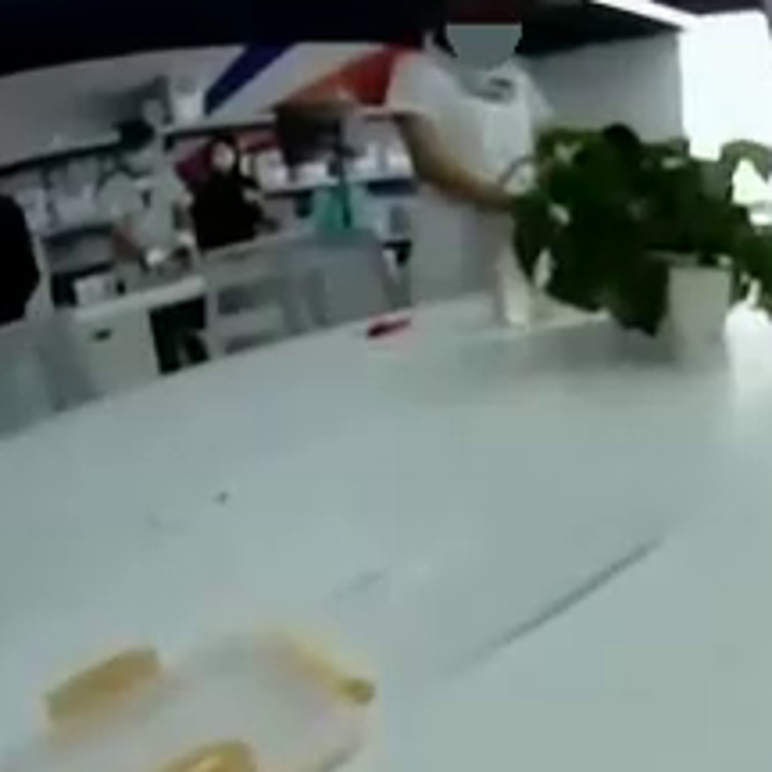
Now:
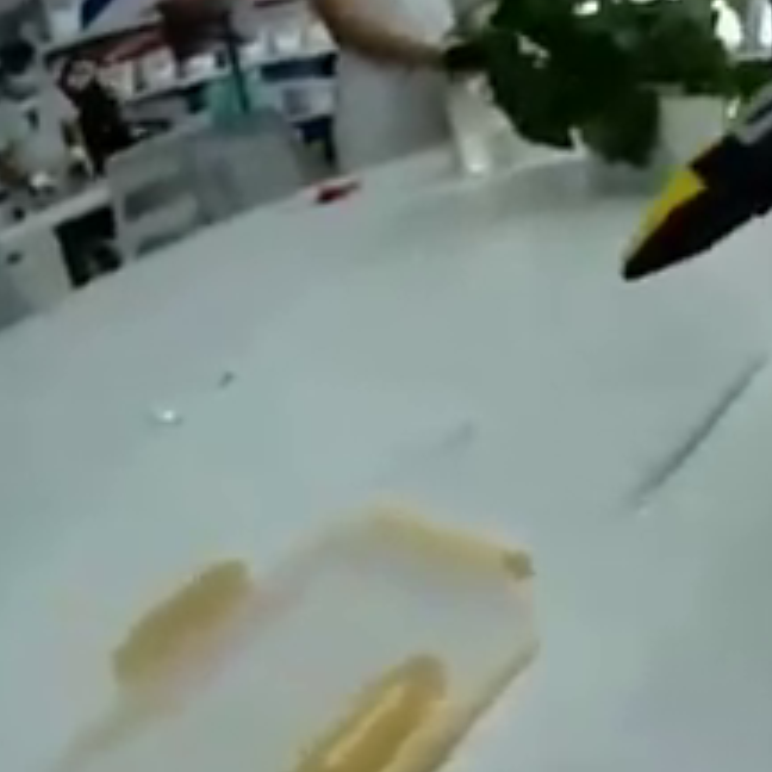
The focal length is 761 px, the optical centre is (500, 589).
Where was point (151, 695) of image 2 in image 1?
[71, 735]
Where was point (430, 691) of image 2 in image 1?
[239, 770]
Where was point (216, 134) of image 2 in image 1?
[315, 242]
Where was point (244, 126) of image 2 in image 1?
[342, 239]
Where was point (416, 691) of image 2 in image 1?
[226, 766]
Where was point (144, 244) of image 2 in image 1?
[232, 342]
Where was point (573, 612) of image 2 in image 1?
[391, 733]
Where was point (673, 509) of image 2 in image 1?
[515, 660]
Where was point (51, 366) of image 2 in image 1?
[94, 454]
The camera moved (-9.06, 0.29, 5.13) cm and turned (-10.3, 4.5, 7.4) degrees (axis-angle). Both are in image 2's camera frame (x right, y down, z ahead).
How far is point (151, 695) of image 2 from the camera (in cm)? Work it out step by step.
Same point in image 1: (71, 735)
Lens distortion: too large to triangulate
Depth ≈ 25.1 cm
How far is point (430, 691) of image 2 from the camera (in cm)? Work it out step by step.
Same point in image 1: (239, 770)
Lens distortion: too large to triangulate
Depth ≈ 21.2 cm
